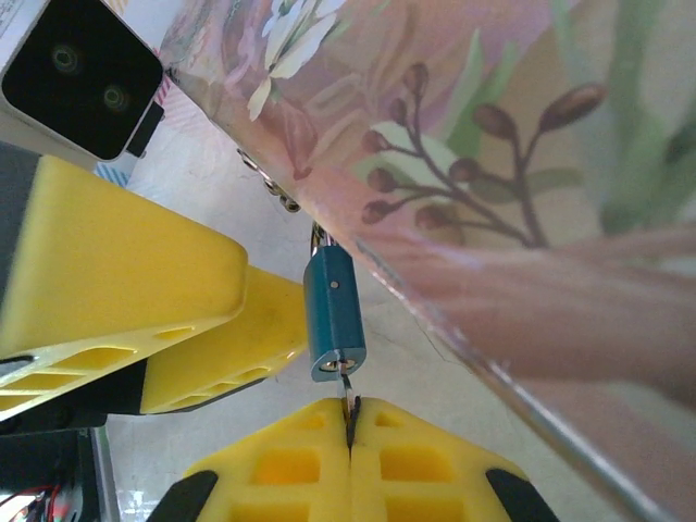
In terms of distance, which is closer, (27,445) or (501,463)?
(501,463)

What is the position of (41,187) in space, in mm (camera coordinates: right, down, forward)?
(-49, -12, 69)

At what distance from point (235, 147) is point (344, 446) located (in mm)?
284

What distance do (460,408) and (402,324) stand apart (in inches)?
1.40

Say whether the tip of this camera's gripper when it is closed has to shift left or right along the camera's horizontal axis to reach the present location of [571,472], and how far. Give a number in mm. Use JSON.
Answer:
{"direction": "right", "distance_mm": 52}

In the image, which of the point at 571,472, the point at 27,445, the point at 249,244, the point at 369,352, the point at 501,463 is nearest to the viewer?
the point at 501,463

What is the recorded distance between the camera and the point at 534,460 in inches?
4.18

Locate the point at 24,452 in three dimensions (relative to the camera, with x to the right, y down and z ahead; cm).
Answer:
(-25.3, 15.1, 33.7)

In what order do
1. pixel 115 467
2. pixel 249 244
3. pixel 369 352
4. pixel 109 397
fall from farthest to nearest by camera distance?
1. pixel 115 467
2. pixel 249 244
3. pixel 369 352
4. pixel 109 397

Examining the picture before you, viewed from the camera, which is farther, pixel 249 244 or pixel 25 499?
pixel 25 499

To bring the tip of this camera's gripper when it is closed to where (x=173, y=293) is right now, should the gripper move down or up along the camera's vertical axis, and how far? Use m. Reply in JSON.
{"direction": "up", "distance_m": 0.030}

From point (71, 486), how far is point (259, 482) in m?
0.36

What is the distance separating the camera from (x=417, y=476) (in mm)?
73

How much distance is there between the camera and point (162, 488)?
0.795 feet

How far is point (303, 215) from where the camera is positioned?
22.0 centimetres

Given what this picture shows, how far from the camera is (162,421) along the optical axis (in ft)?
0.88

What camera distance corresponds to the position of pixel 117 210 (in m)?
0.07

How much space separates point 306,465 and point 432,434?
0.02 m

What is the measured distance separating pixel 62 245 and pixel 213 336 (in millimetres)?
64

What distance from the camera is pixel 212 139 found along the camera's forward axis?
1.185 ft

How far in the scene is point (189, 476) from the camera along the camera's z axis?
6.3 centimetres

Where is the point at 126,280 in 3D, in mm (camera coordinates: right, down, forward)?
(-37, 3, 72)

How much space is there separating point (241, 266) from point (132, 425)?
27.9cm

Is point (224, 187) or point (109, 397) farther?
point (224, 187)

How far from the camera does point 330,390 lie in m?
0.17

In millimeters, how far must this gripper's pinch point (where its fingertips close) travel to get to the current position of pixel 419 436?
23

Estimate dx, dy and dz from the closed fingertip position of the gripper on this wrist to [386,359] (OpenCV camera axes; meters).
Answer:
(0.014, -0.001, 0.058)
